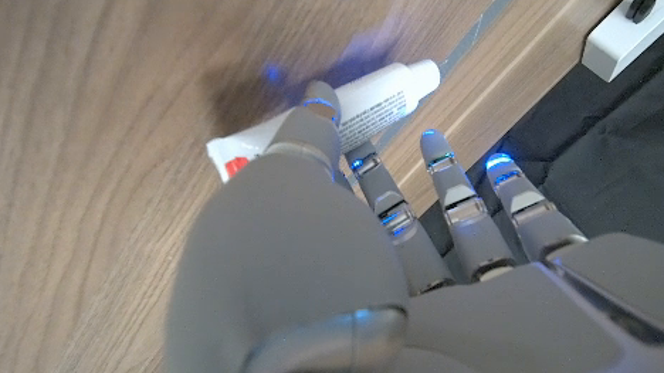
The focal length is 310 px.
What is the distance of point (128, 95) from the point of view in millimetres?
133

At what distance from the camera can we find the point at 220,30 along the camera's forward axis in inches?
5.27

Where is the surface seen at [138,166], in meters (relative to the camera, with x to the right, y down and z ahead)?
(-0.091, -0.008, 0.158)

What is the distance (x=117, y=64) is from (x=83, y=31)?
0.043 ft

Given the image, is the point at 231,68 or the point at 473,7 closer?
the point at 231,68

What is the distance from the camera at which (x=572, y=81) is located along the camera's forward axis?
48.0cm

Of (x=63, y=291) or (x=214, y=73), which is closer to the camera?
(x=214, y=73)

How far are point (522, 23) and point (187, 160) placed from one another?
27.5 centimetres

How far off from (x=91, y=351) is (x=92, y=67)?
0.745 ft

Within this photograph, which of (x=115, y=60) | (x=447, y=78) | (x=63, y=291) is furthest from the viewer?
(x=447, y=78)

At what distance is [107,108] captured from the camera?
0.132 meters

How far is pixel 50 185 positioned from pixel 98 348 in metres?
0.174

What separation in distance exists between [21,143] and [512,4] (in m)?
0.293

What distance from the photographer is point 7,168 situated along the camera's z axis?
128mm

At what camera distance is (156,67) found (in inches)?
5.15

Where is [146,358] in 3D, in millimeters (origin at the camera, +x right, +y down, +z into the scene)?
(-181, 156, 316)

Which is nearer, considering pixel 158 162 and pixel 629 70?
pixel 158 162

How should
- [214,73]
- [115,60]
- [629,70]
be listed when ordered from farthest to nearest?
[629,70]
[214,73]
[115,60]

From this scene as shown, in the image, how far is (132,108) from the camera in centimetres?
13.7

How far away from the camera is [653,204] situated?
1.378ft

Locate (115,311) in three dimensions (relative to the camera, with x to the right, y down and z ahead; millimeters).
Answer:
(-153, 82, 232)

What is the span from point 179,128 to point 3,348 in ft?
0.558

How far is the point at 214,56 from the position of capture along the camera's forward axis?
0.460 ft
